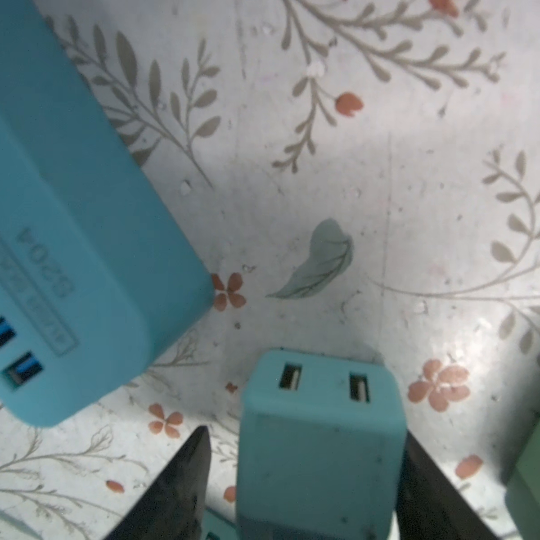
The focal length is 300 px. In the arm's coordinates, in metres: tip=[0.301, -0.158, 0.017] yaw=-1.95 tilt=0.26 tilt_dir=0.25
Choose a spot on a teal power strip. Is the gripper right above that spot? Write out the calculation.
Teal power strip: at (23, 229)
Spot straight below the gripper: (296, 445)
Gap right in the picture ≈ -0.052 m
Gap up in the picture ≈ 0.065 m
Picture right, in the arm's axes = (cos(yaw), sin(yaw)) = (cos(-1.95), sin(-1.95)) = (-0.370, -0.929)
Picture up, in the arm's axes = (-sin(yaw), cos(yaw)) = (0.929, -0.370)
Move = gap right × picture right + gap up × picture up = -0.052 × (-0.370, -0.929) + 0.065 × (0.929, -0.370) = (0.080, 0.024) m
Target = tip + move = (0.301, -0.158) + (0.080, 0.024) = (0.381, -0.134) m
Length of the move = √(0.080² + 0.024²) = 0.084 m
Lined up (within 0.02 m)? 0.084 ≥ 0.02, so no
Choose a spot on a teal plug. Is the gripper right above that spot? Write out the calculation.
Teal plug: at (323, 420)
Spot straight below the gripper: (296, 445)
Gap right in the picture ≈ 0.010 m
Gap up in the picture ≈ 0.027 m
Picture right, in the arm's axes = (cos(yaw), sin(yaw)) = (cos(-1.95), sin(-1.95)) = (-0.370, -0.929)
Picture up, in the arm's axes = (-sin(yaw), cos(yaw)) = (0.929, -0.370)
Move = gap right × picture right + gap up × picture up = 0.010 × (-0.370, -0.929) + 0.027 × (0.929, -0.370) = (0.021, -0.019) m
Target = tip + move = (0.301, -0.158) + (0.021, -0.019) = (0.322, -0.177) m
Length of the move = √(0.021² + (-0.019)²) = 0.028 m
Lined up (within 0.02 m)? 0.028 ≥ 0.02, so no
